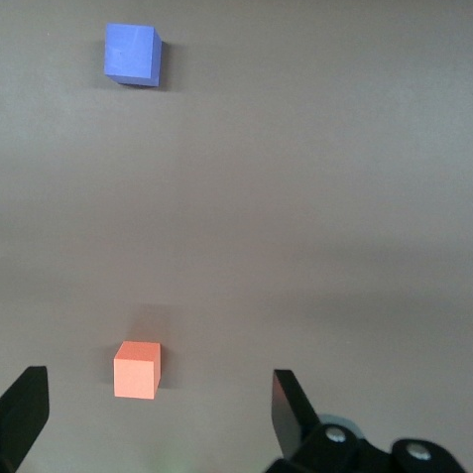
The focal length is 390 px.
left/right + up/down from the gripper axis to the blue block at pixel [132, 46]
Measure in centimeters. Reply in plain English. The end effector points straight at the blue block at pixel [132, 46] after shifting 5.6 centimeters left and 25.8 centimeters up.
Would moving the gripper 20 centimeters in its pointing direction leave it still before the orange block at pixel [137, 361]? Yes.
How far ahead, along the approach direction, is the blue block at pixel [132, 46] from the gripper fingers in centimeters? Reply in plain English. Projected onto the approach axis, the distance from the fingertips to the blue block at pixel [132, 46] comes to 34.2 centimeters.
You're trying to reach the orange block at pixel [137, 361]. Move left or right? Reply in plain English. In this image, the orange block at pixel [137, 361] sits on the gripper's left.
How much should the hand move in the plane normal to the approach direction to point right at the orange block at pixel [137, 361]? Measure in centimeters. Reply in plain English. The sideways and vertical offset from the gripper's axis to the orange block at pixel [137, 361] is 6.2 centimeters left and 17.1 centimeters down.
